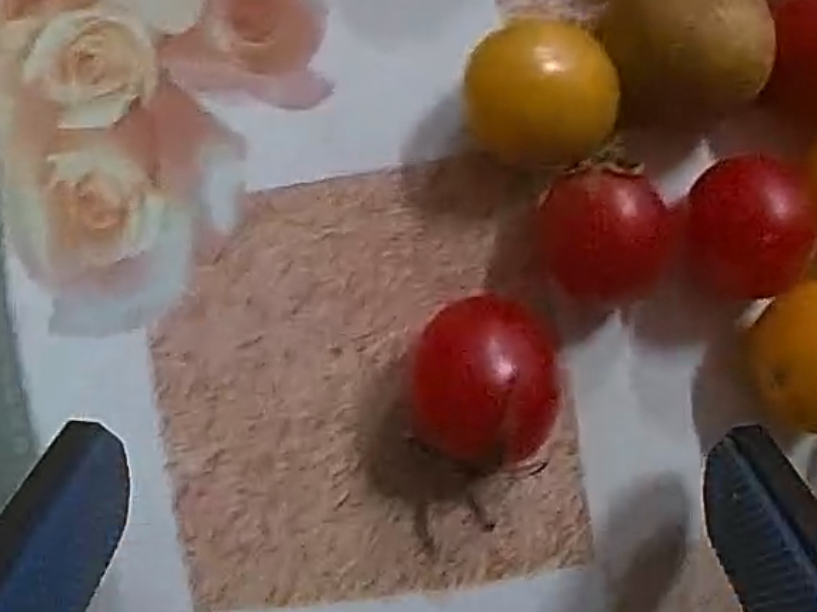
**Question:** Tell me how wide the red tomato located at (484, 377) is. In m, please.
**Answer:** 0.021 meters.

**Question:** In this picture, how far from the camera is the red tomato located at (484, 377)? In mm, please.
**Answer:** 113 millimeters.

